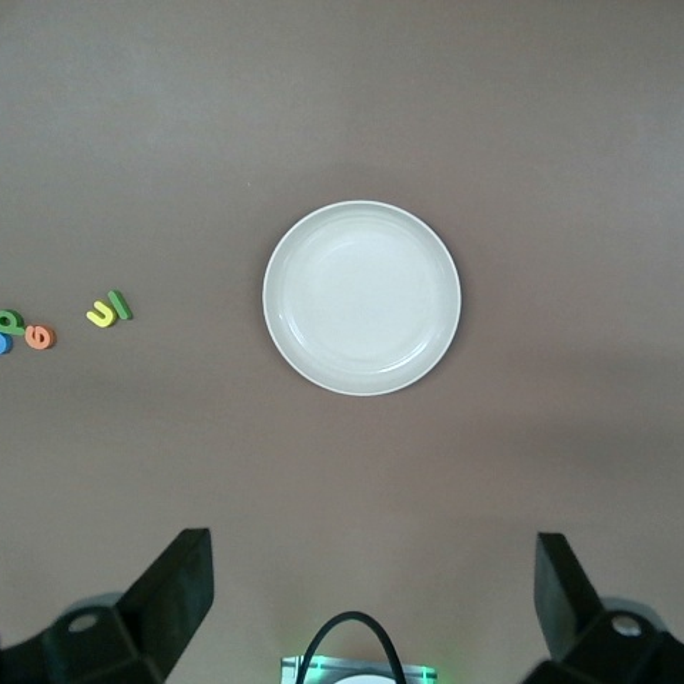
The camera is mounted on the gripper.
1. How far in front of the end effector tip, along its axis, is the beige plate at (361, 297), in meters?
~0.419 m
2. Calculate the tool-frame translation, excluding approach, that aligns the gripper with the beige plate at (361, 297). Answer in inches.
left by 1.6 in; up by 2.4 in
